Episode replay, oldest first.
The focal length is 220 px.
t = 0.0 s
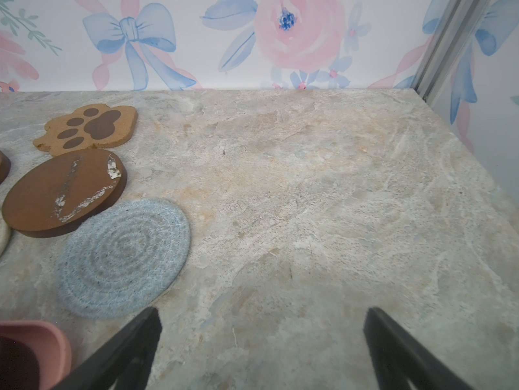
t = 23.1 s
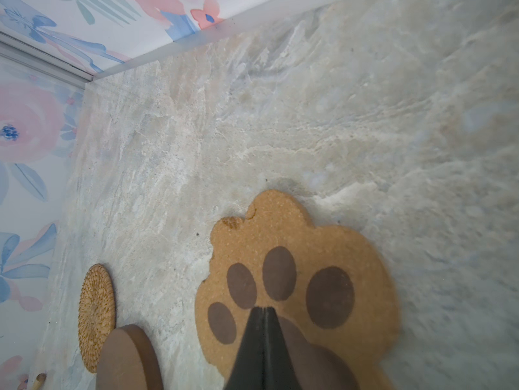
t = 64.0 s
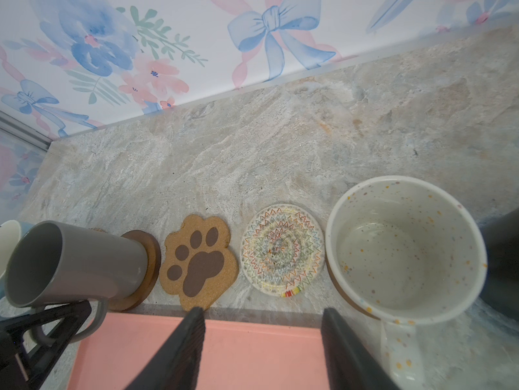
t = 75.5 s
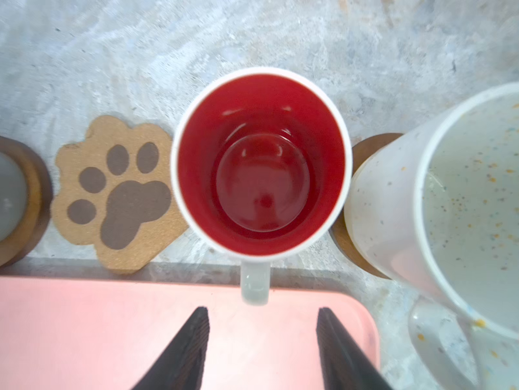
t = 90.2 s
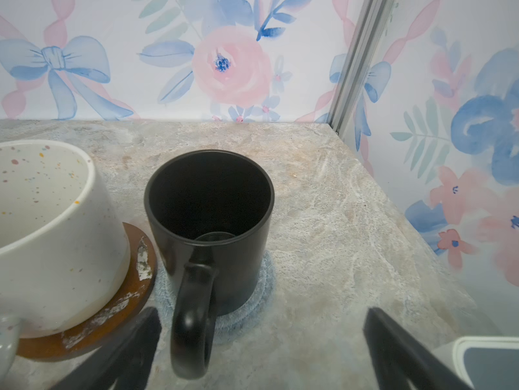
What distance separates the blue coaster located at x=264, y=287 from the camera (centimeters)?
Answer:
It's roughly 20.1cm from the lens.
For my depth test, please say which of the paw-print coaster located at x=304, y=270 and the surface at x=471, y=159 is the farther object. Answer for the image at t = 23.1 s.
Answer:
The paw-print coaster located at x=304, y=270.
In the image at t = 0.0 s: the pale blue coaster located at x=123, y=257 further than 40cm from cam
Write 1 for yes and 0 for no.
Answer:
0
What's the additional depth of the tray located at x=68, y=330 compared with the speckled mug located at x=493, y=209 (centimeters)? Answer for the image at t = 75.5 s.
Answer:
Depth difference is 5.2cm.
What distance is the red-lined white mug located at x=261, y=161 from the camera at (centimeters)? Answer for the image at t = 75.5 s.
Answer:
17.6cm, roughly.
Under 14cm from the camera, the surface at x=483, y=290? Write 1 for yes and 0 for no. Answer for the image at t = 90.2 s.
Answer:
0
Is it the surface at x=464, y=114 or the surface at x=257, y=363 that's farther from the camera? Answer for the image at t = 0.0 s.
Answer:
It's the surface at x=464, y=114.
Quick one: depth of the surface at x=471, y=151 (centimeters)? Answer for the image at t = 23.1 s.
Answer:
7.4cm, roughly.
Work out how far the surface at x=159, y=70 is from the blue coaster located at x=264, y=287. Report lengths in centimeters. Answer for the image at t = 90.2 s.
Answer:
37.4cm
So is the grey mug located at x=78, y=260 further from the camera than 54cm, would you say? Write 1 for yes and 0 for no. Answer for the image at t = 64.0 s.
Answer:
0
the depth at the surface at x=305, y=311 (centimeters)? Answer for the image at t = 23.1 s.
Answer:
Approximately 10.0cm.
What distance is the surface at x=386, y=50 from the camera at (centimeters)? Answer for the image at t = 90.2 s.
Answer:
Roughly 37.3cm.
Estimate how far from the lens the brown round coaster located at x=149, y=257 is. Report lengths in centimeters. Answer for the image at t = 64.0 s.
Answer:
The brown round coaster located at x=149, y=257 sits about 32.3cm away.
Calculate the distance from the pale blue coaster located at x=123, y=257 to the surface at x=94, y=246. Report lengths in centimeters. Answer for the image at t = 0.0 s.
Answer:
Around 3.1cm.
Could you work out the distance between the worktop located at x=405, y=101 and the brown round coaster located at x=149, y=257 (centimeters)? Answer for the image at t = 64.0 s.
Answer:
~41.0cm
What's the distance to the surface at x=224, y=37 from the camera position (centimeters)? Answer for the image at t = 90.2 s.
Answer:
Estimated at 36.8cm.
